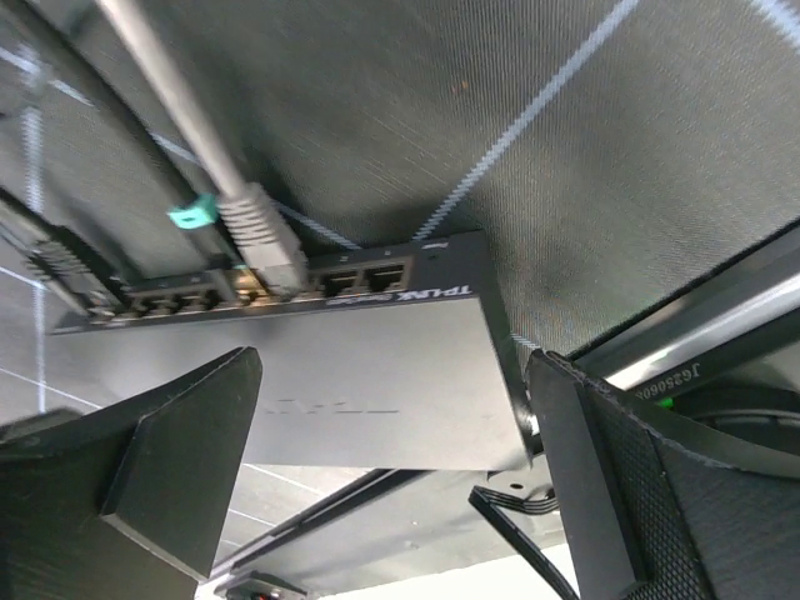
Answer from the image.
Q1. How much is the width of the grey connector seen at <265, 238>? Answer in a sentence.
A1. To fit around the grey connector seen at <265, 238>, the fingers should spread 0.016 m.

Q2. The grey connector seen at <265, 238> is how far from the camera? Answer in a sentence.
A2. The depth of the grey connector seen at <265, 238> is 0.130 m.

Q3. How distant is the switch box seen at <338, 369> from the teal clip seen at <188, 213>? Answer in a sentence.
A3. In the real scene, the teal clip seen at <188, 213> and the switch box seen at <338, 369> are separated by 0.063 m, point to point.

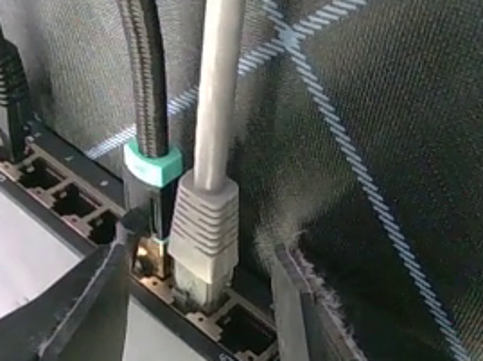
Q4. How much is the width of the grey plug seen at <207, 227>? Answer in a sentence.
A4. To fit around the grey plug seen at <207, 227>, the fingers should spread 0.014 m.

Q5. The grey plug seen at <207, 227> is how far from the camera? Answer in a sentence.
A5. The depth of the grey plug seen at <207, 227> is 0.140 m.

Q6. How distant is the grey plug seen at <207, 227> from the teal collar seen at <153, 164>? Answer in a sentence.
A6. In the real scene, the teal collar seen at <153, 164> and the grey plug seen at <207, 227> are separated by 0.017 m, point to point.

